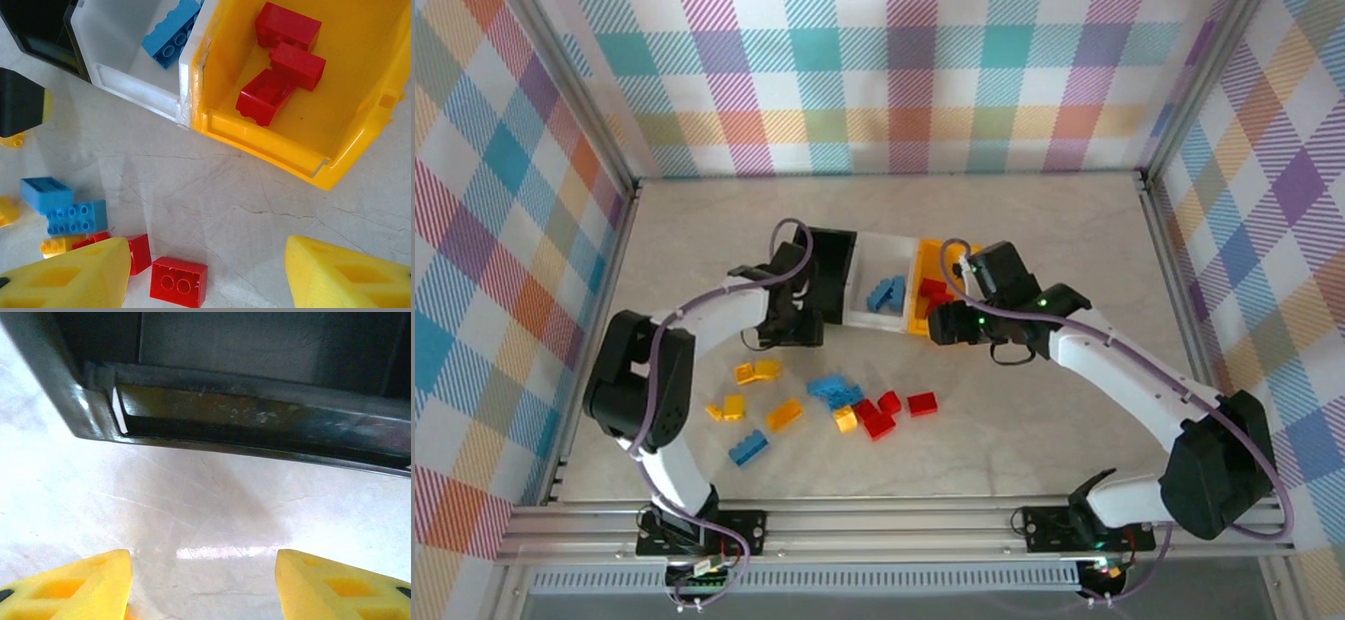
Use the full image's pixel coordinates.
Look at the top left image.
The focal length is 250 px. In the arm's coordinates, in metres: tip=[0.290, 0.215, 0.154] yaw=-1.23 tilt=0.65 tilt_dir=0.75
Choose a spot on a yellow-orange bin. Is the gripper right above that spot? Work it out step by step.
Yellow-orange bin: at (360, 137)
Where the gripper would land: (251, 212)
Gap right in the picture ≈ 0.071 m
Gap up in the picture ≈ 0.050 m
Picture right, in the arm's axes = (cos(yaw), sin(yaw)) = (cos(-1.23), sin(-1.23)) = (0.334, -0.942)
Picture up, in the arm's axes = (-sin(yaw), cos(yaw)) = (0.942, 0.334)
Move = gap right * picture right + gap up * picture up = 0.071 * (0.334, -0.942) + 0.050 * (0.942, 0.334) = (0.071, -0.050) m
Goal = tip + move = (0.290, 0.215) + (0.071, -0.050) = (0.361, 0.165) m
Length of the move = sqrt(0.071^2 + (-0.050)^2) = 0.087 m
Lined up (within 0.02 m)? 0.087 >= 0.02, so no
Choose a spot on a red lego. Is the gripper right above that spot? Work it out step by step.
Red lego: at (178, 282)
Where the gripper would land: (251, 212)
Gap right in the picture ≈ -0.063 m
Gap up in the picture ≈ -0.059 m
Picture right, in the arm's axes = (cos(yaw), sin(yaw)) = (cos(-1.23), sin(-1.23)) = (0.334, -0.942)
Picture up, in the arm's axes = (-sin(yaw), cos(yaw)) = (0.942, 0.334)
Move = gap right * picture right + gap up * picture up = -0.063 * (0.334, -0.942) + (-0.059) * (0.942, 0.334) = (-0.077, 0.040) m
Goal = tip + move = (0.290, 0.215) + (-0.077, 0.040) = (0.213, 0.255) m
Length of the move = sqrt((-0.077)^2 + 0.040^2) = 0.087 m
Lined up (within 0.02 m)? 0.087 >= 0.02, so no
